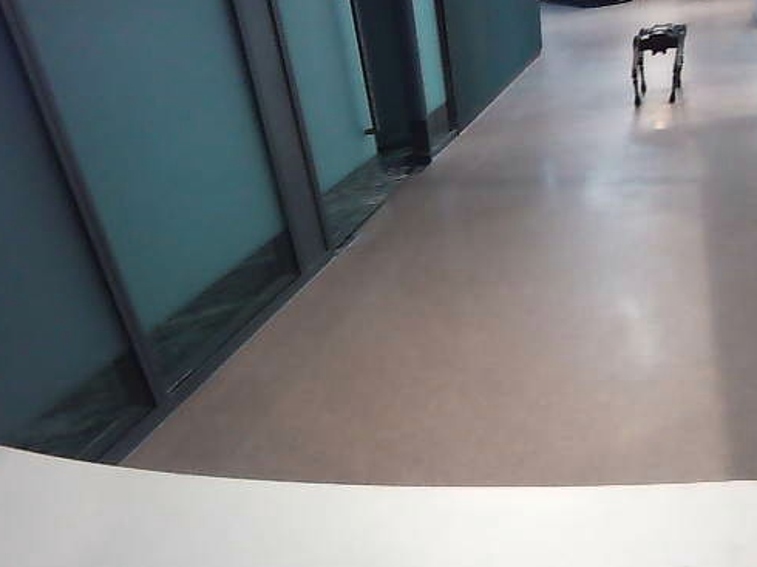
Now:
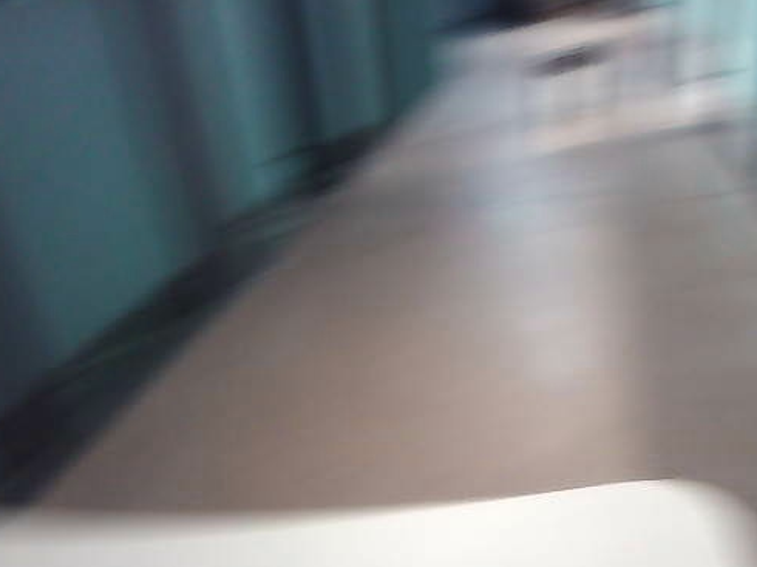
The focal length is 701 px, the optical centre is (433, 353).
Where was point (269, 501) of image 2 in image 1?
[348, 467]
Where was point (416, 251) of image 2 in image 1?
[505, 229]
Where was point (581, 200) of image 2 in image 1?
[681, 183]
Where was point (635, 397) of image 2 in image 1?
[727, 393]
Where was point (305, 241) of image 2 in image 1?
[394, 215]
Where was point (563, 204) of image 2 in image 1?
[661, 187]
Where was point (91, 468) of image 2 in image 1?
[184, 423]
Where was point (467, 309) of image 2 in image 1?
[554, 291]
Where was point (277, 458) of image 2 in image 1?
[357, 426]
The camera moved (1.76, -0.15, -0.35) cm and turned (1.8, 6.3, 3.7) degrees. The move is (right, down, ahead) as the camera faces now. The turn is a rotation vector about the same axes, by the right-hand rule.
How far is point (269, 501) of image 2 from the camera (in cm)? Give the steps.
Same point in image 1: (348, 467)
Lens distortion: small
With the camera's turn undone = (348, 467) rotated by (-1.8, -6.3, -3.7) degrees = (276, 500)
Shift in x = 276 − 269 = 7 px, too small to triangulate
Depth by eye ≈ 160.3 cm
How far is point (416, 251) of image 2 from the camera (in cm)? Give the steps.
Same point in image 1: (505, 229)
Lens distortion: small
With the camera's turn undone = (505, 229) rotated by (-1.8, -6.3, -3.7) degrees = (420, 250)
Shift in x = 420 − 416 = 4 px, too small to triangulate
Depth by eye ≈ 285.5 cm
